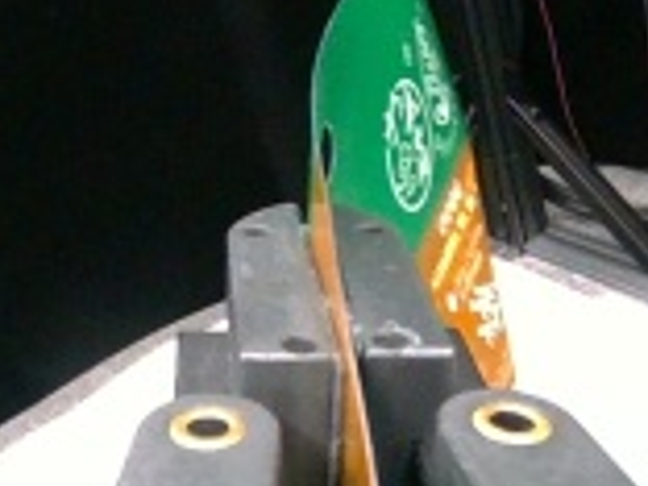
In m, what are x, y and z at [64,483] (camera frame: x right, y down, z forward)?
(-0.141, 0.130, 0.478)

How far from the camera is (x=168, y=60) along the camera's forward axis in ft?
4.225

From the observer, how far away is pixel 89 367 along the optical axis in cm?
142.1

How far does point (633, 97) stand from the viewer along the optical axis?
64.91 inches

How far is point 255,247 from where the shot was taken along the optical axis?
0.343 ft

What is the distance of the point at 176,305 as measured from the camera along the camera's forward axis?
4.838 feet

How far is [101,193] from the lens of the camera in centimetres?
131.2

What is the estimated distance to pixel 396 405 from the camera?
0.081 metres

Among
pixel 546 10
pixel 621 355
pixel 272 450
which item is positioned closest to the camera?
pixel 272 450

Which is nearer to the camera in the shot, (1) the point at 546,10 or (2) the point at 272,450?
(2) the point at 272,450

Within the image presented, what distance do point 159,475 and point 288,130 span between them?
55.56 inches

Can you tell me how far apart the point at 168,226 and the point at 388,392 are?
52.98 inches

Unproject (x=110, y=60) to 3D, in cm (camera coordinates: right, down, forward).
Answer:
(-30.2, -25.6, 123.5)

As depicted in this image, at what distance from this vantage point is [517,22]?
154.0 cm

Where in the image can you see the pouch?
(405, 143)

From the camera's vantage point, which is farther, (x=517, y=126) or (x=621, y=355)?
(x=517, y=126)

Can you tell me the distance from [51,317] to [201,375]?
4.358ft

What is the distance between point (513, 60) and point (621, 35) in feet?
0.648
